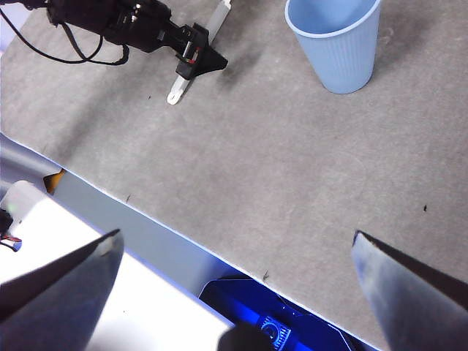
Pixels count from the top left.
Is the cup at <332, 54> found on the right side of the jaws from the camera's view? yes
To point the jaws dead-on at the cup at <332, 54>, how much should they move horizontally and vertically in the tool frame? right 0.084 metres and up 0.066 metres
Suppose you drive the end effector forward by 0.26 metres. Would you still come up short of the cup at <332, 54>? no
